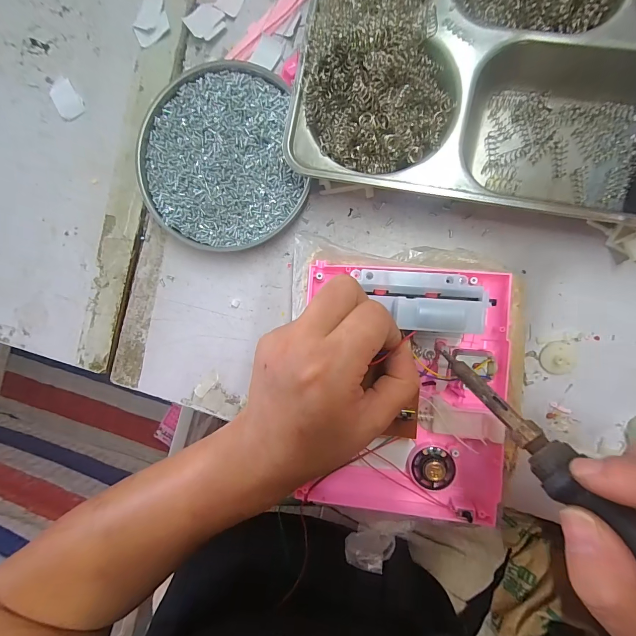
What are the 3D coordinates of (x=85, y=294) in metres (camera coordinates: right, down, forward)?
(-0.198, -0.020, 0.284)

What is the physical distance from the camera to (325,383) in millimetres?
156

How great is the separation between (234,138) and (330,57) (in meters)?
0.09

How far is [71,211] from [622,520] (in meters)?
0.40

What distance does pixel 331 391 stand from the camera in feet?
0.52

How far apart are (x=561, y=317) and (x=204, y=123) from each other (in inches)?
12.09

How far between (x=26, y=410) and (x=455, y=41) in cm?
132.7

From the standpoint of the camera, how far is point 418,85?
21.9 cm

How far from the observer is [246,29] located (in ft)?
0.87

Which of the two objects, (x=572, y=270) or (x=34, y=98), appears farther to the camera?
(x=34, y=98)

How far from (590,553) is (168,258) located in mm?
310

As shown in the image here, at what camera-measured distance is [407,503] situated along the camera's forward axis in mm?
228

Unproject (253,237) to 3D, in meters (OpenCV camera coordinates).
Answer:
(-0.051, -0.063, 0.262)

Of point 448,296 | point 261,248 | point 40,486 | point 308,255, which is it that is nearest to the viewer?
point 448,296

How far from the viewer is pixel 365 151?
0.23m

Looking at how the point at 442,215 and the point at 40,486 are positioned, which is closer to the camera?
the point at 442,215

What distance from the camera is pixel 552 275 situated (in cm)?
25.0

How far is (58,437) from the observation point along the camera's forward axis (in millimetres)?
1029

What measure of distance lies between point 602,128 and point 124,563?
16.90 inches

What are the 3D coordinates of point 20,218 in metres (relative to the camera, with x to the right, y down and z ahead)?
(-0.259, -0.087, 0.291)

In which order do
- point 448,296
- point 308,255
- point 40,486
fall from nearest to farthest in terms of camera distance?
point 448,296
point 308,255
point 40,486

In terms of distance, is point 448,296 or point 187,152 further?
point 187,152

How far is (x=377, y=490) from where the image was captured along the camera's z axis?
0.23 meters
